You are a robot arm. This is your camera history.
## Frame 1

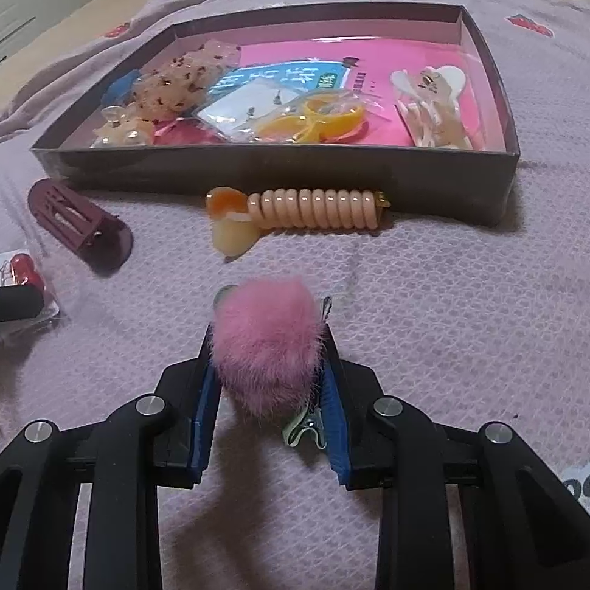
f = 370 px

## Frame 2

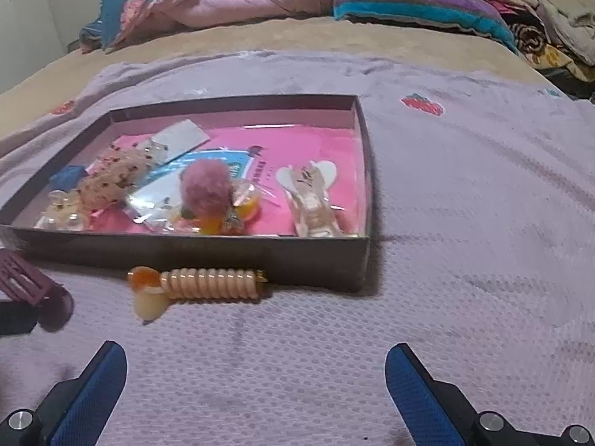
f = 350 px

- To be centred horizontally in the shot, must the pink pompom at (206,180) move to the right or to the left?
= right
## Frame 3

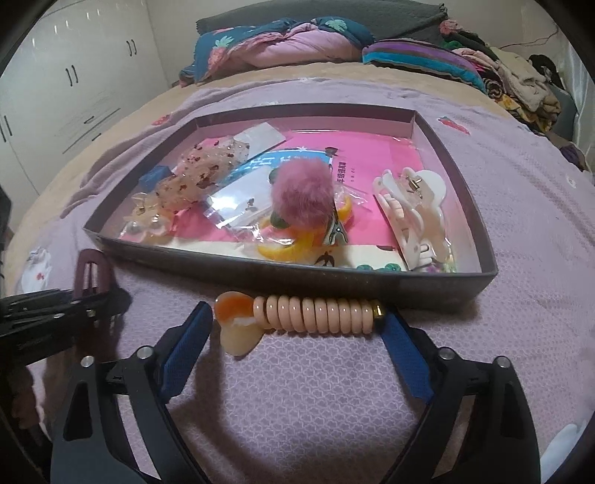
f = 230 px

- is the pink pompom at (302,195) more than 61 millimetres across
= No.
